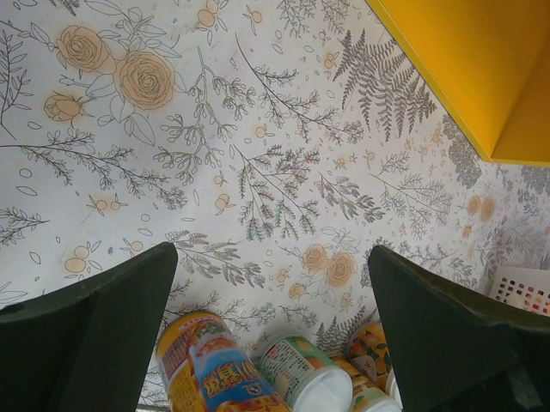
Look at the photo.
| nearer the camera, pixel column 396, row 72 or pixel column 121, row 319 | pixel column 121, row 319 |
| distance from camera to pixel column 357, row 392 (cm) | 32.6 |
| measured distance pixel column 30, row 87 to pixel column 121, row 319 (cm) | 18.0 |
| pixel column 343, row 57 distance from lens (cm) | 31.1 |
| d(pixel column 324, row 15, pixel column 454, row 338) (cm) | 29.6 |
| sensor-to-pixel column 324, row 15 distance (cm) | 29.2 |
